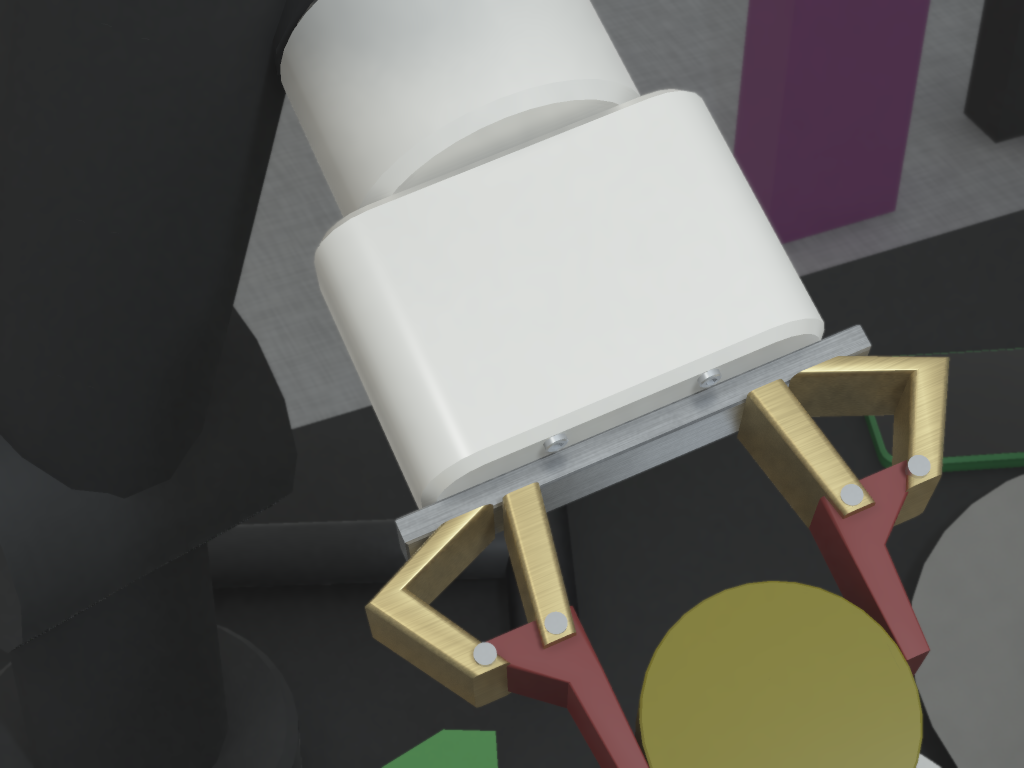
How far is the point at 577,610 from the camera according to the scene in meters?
0.836

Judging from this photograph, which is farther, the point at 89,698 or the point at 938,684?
the point at 938,684

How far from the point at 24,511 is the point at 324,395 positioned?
4.541 feet

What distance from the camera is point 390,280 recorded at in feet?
1.450

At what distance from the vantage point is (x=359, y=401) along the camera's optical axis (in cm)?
199.5

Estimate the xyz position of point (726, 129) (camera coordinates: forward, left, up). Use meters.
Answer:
(2.320, -0.229, 0.272)

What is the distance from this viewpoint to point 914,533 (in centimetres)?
89.2

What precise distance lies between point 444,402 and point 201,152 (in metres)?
0.104

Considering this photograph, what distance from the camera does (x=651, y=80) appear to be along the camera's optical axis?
238.6 cm

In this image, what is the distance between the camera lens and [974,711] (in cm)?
80.4

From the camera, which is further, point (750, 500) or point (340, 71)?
point (750, 500)

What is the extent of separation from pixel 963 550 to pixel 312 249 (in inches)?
53.82

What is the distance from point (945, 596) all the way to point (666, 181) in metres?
0.434

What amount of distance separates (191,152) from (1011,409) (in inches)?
20.89

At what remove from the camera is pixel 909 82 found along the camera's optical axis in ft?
6.897

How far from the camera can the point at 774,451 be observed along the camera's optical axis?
0.446m

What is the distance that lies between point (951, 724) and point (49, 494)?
13.87 inches

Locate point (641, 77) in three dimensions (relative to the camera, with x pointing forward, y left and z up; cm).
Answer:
(239.0, -14.2, 33.7)

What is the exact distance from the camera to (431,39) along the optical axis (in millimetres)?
447

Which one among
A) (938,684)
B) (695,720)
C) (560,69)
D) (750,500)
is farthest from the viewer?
(750,500)

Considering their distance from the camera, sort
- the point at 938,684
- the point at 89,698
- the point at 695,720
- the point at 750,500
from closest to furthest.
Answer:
the point at 695,720
the point at 89,698
the point at 938,684
the point at 750,500

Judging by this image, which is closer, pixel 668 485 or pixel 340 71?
pixel 340 71

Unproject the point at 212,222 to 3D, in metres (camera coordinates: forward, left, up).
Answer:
(0.528, 0.073, 0.039)
